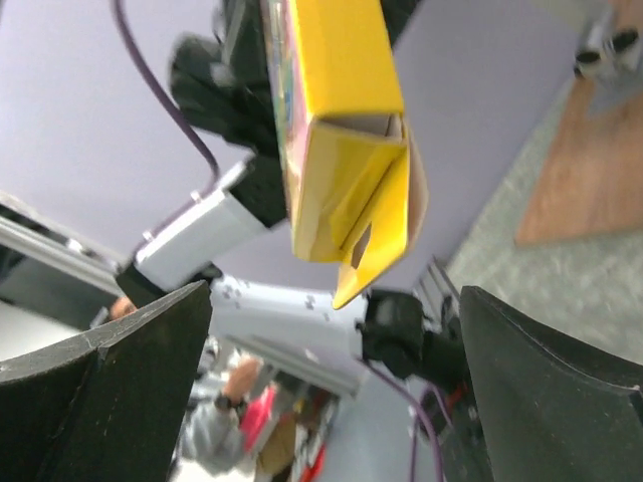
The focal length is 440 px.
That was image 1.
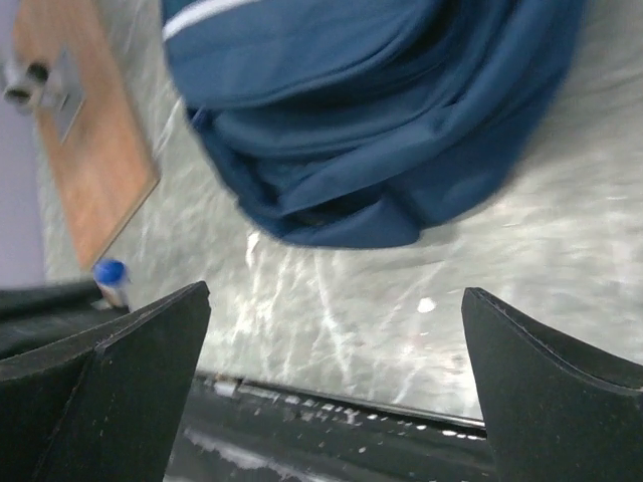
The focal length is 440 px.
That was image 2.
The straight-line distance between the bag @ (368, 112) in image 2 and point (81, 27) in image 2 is 529 millimeters.
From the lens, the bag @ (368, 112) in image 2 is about 225 millimeters away.
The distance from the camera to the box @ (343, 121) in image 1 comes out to 76 millimeters.
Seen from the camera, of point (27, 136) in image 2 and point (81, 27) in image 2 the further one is point (27, 136) in image 2.
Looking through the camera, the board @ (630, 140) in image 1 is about 429 millimeters away.
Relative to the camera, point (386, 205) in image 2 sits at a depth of 243 millimeters.
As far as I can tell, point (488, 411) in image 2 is 117 millimeters from the camera.
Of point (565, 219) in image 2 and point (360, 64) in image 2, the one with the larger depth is point (565, 219) in image 2.
